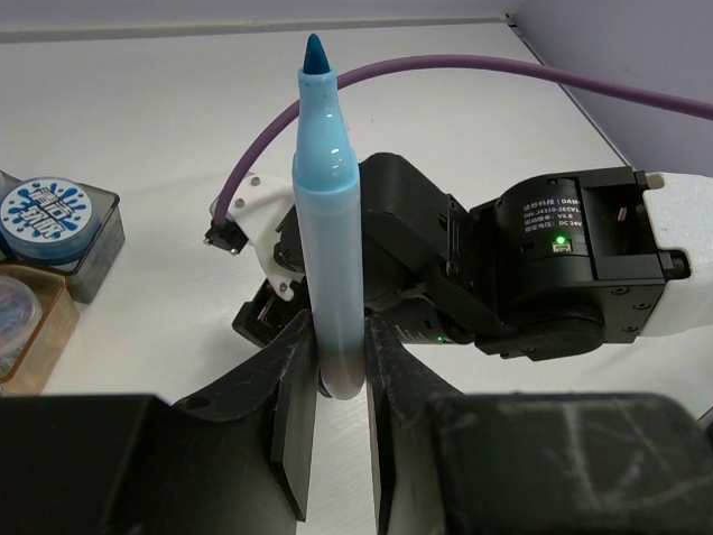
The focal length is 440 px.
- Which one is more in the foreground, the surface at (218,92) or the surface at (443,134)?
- the surface at (218,92)
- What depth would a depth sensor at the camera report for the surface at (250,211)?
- about 26.0 cm
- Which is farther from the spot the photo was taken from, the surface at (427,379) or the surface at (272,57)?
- the surface at (272,57)
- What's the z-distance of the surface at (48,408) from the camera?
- about 3.4 cm
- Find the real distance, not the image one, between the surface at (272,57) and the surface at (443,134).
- about 25.4 cm
